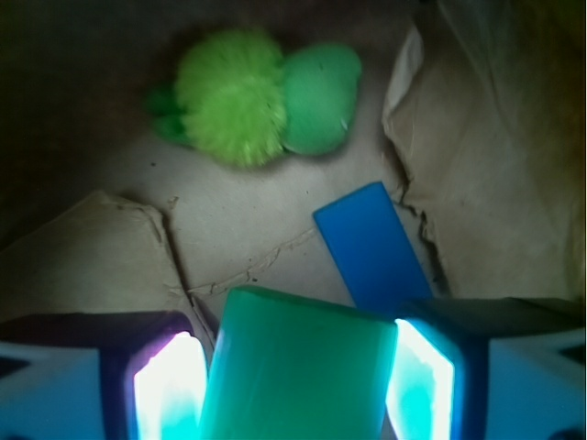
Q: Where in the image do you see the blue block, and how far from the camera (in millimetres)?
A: [372, 248], 118 mm
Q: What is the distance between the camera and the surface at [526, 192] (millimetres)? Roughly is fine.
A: 126
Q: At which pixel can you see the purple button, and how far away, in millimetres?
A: Can't see any purple button
